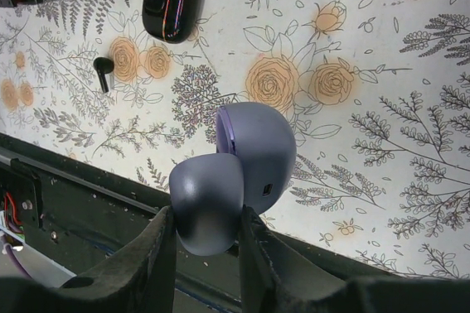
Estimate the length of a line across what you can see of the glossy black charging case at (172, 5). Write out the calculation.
True span: about 4.4 cm
Endpoints: (142, 5), (200, 5)
Span in the image = 200 - 142 = 58 px
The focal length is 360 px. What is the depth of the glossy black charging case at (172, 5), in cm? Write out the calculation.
Distance from the camera = focal length * true span / span in the image = 360 * 4.4 / 58 = 27.3 cm
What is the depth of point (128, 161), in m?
0.351
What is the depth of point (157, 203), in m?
0.344
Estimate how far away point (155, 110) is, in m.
0.316
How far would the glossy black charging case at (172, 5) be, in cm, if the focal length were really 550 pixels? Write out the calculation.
Distance from the camera = focal length * true span / span in the image = 550 * 4.4 / 58 = 41.7 cm
